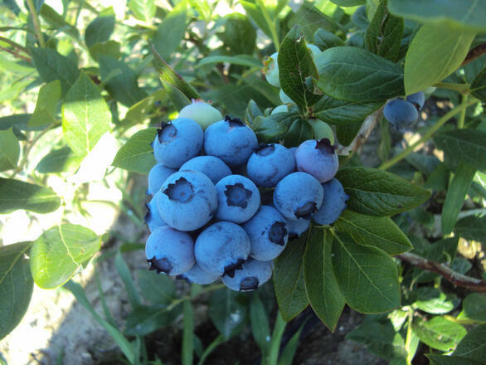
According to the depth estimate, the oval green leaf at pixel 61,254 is 6.5 inches from the camera.
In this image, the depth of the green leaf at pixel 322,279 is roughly 5.8 inches.
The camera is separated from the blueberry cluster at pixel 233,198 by 4.9 inches.
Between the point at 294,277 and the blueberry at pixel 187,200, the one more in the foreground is the blueberry at pixel 187,200.
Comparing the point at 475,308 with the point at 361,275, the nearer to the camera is the point at 361,275.
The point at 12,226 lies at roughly 8.2 inches from the camera.
